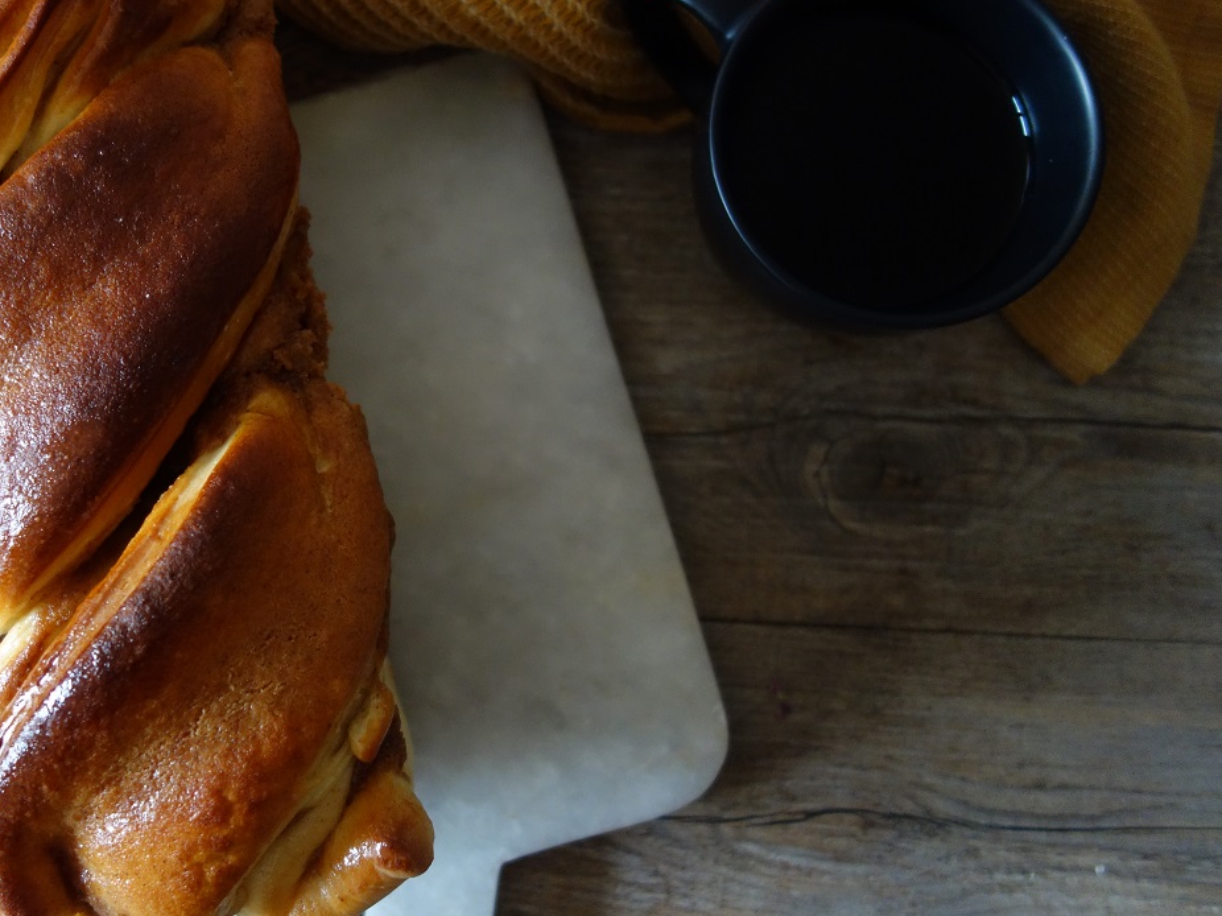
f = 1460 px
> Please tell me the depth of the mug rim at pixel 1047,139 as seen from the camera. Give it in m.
0.335 m.
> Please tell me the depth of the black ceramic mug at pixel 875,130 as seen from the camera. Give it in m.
0.335 m.
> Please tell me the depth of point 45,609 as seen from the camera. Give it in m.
0.274 m.
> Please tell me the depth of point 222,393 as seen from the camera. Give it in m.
0.285 m.
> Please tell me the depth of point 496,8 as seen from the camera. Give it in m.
0.347 m.
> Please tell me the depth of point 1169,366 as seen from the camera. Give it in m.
0.380 m.
